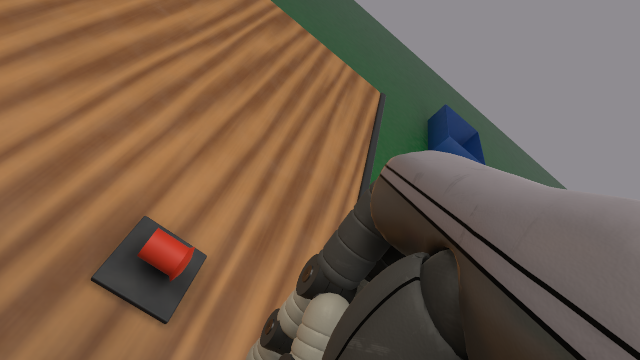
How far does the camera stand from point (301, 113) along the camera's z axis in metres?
0.881

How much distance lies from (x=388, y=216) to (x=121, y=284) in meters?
0.405

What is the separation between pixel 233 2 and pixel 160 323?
814mm

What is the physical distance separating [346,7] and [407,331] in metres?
4.696

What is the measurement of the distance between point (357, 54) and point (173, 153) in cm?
333.7

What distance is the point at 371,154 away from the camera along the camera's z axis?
0.959 meters

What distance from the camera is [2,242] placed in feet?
1.290

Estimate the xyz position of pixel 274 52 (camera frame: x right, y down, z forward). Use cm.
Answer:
(-10.8, -30.1, 97.6)

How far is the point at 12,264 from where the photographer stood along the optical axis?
387mm

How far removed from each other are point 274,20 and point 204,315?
841 millimetres

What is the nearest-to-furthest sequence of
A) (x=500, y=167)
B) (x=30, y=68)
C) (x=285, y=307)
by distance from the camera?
(x=285, y=307) → (x=30, y=68) → (x=500, y=167)

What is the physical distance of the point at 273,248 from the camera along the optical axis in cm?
59.9

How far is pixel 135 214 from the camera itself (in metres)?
0.497

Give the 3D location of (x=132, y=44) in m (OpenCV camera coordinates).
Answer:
(-0.310, -0.224, 0.681)

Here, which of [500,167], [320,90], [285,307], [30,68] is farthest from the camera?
[500,167]

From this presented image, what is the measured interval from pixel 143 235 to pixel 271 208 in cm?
21.4

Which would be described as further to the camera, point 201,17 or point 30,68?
point 201,17

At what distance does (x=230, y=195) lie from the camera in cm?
61.1

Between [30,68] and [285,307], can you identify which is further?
[30,68]

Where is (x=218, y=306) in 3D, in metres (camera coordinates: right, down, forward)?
(-0.121, 0.150, 0.490)

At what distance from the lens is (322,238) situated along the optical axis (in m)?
0.678

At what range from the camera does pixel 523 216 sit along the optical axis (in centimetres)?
6.5
